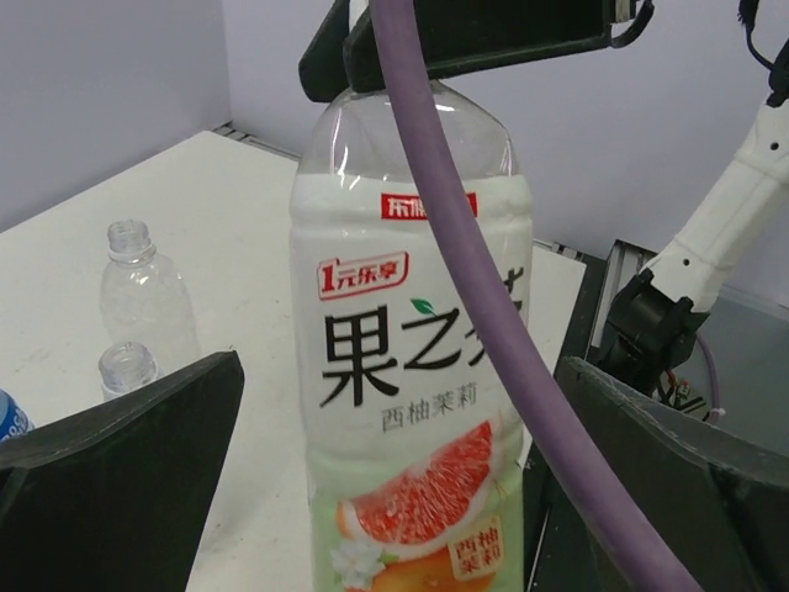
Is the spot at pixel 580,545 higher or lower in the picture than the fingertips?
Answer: In the picture, the spot at pixel 580,545 appears lower than the fingertips.
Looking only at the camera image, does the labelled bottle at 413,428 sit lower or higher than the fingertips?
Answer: In the camera image, the labelled bottle at 413,428 appears lower than the fingertips.
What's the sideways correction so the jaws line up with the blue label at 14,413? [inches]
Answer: 9.2 in left, approximately.
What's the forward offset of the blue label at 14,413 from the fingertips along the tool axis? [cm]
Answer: The blue label at 14,413 is 6.3 cm ahead.
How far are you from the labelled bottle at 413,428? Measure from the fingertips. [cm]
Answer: The fingertips are 2.0 cm from the labelled bottle at 413,428.
